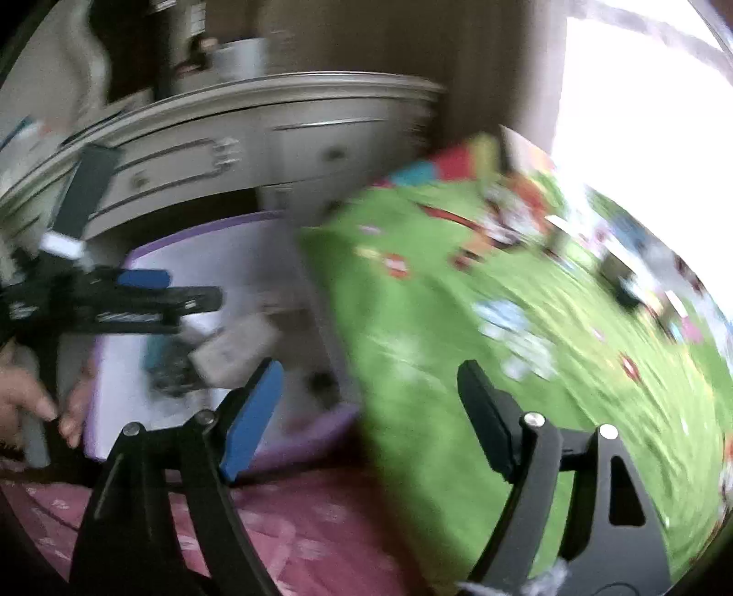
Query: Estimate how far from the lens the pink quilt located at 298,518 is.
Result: about 6.3 inches
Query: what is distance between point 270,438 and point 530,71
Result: about 25.0 inches
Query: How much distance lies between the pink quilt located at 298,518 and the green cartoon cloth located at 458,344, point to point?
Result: about 7.7 inches
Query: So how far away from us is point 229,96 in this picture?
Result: about 12.8 inches
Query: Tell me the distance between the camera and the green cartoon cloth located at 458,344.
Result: about 8.7 inches
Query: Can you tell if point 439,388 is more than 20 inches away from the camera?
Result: no
